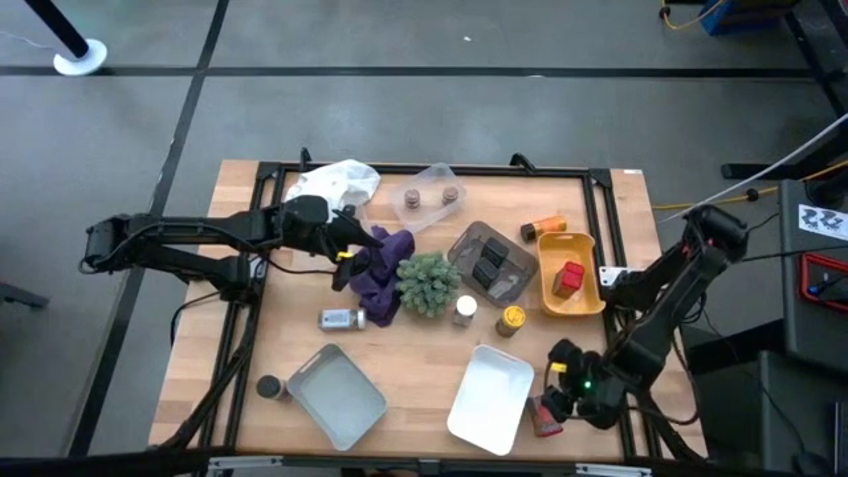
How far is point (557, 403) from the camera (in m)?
0.758
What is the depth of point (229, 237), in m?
0.742
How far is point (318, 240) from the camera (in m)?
0.809
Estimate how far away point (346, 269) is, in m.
0.799
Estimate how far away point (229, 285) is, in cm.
90.2
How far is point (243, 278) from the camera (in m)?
0.920
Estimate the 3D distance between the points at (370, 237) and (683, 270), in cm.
56.8
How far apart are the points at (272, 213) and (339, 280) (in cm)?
18.0
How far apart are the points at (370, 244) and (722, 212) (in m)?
0.642
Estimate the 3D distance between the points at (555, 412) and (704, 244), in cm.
37.5
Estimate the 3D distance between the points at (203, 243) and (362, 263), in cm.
28.7
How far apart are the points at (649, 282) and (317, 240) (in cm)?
67.5
